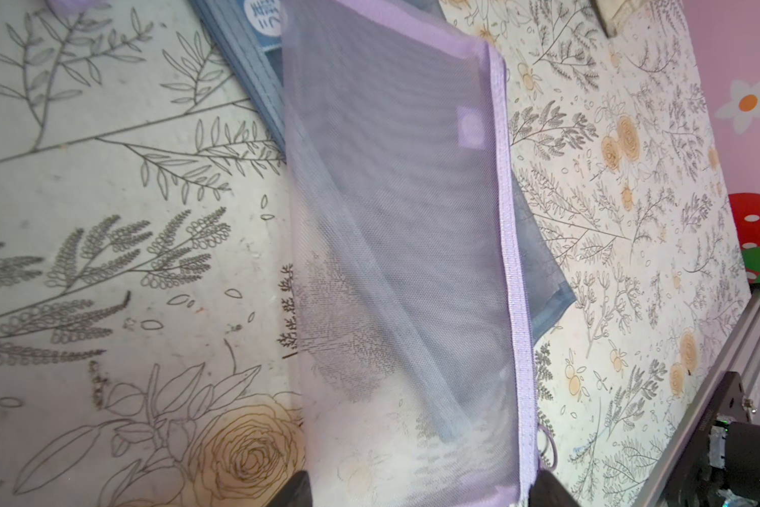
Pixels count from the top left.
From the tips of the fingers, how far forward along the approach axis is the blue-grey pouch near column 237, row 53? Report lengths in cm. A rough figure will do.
9cm.

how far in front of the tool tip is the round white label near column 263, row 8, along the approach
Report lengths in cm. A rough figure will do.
10cm.

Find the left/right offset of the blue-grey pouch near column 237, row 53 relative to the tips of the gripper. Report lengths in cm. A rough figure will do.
7cm left.

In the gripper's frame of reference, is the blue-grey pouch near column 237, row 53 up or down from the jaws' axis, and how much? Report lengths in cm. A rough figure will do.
10cm up.

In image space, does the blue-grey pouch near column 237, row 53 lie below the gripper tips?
No.

